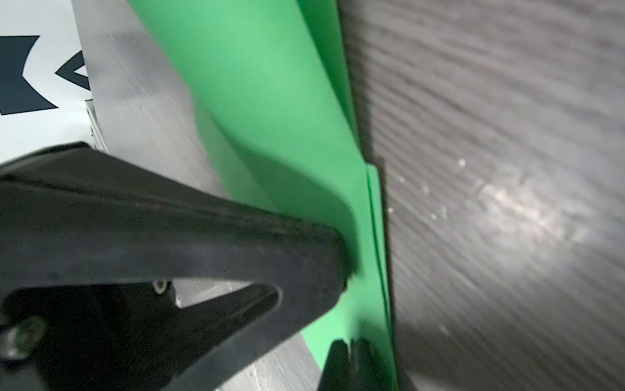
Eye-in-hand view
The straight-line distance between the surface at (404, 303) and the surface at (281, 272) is 2.8 centimetres.
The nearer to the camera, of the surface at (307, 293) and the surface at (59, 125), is the surface at (307, 293).
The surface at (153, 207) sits 8.2 centimetres from the camera.
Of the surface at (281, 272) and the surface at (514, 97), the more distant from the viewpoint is the surface at (281, 272).
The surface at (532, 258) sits 5.1 centimetres from the camera.
